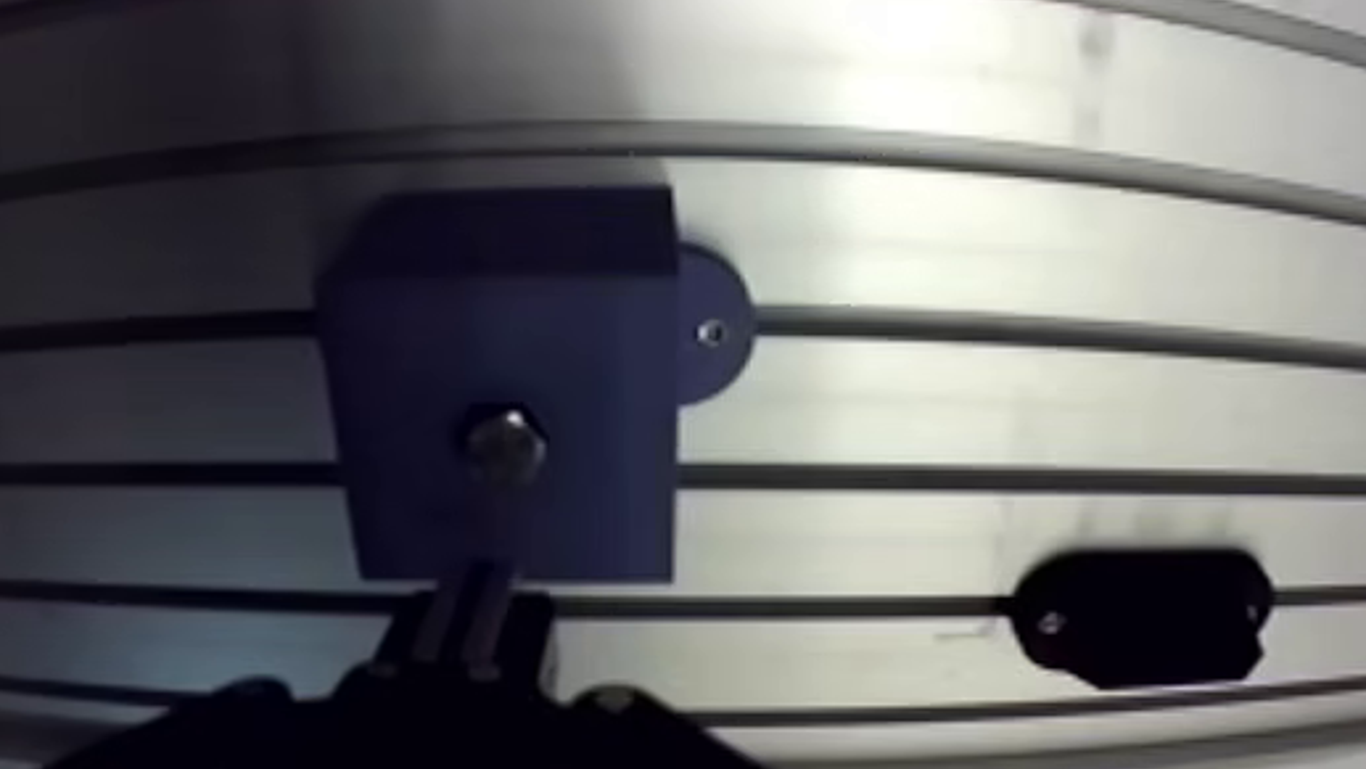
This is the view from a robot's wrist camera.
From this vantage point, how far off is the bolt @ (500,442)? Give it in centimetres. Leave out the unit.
21.1
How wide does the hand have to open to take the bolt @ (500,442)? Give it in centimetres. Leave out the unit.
1.7
